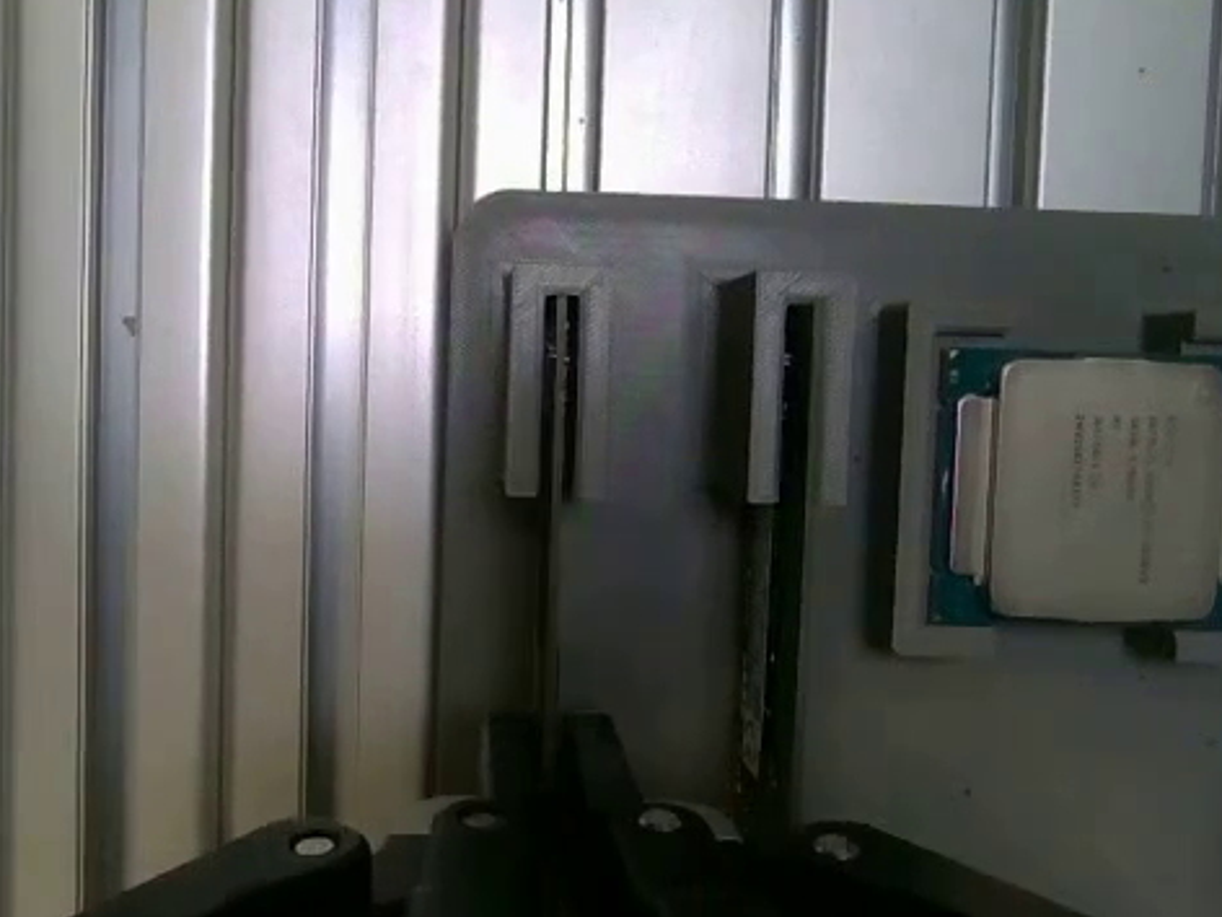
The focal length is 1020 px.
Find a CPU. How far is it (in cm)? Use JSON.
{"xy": [1096, 488], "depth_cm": 16.2}
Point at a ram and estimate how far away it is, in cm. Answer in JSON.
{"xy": [547, 573], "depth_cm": 17.2}
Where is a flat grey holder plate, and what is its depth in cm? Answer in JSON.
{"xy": [658, 573], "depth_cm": 17.5}
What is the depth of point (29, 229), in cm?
18.0
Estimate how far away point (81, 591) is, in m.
0.182
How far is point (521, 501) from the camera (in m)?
0.175
